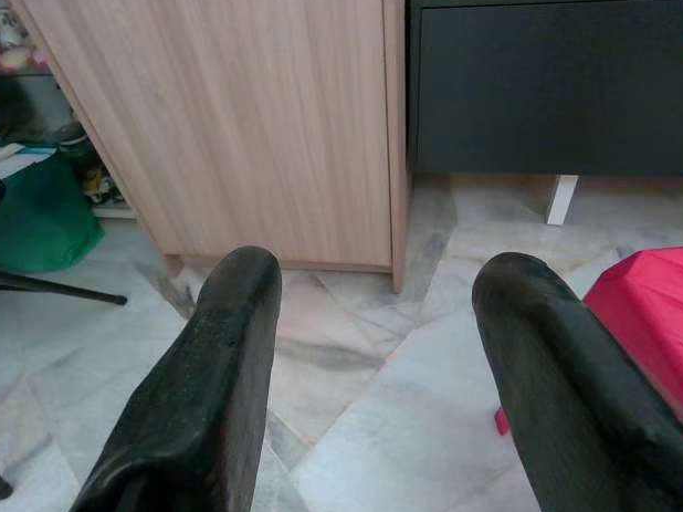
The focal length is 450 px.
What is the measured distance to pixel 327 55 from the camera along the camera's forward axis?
2.083 ft

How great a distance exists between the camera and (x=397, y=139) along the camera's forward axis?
2.359 ft

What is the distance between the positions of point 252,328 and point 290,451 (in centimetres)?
77.7

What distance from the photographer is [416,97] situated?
0.826 m

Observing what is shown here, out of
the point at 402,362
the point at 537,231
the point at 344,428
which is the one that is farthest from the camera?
the point at 537,231

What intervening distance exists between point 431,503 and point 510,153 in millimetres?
643

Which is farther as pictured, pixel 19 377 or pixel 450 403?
pixel 19 377

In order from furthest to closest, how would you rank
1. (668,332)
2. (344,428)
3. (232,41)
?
1. (344,428)
2. (232,41)
3. (668,332)

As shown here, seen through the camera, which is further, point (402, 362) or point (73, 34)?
point (402, 362)

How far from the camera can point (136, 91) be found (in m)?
0.734

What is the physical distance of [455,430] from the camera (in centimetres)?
77.1

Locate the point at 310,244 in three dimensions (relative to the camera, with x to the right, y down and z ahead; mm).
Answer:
(-64, -22, 927)

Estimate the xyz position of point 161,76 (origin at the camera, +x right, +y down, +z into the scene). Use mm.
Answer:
(-281, -280, 707)

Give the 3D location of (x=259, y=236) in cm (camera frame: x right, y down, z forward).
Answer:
(-16.9, -4.1, 93.4)

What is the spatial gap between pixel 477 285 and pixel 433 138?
2.707 feet

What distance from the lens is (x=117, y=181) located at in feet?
2.920

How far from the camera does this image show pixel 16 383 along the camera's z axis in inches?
36.54

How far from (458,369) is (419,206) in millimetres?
492

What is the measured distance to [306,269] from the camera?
1.059 metres

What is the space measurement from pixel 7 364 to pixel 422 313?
0.891 m

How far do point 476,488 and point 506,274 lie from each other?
73.3 cm

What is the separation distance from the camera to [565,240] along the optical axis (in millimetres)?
1070

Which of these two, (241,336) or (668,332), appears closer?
(241,336)
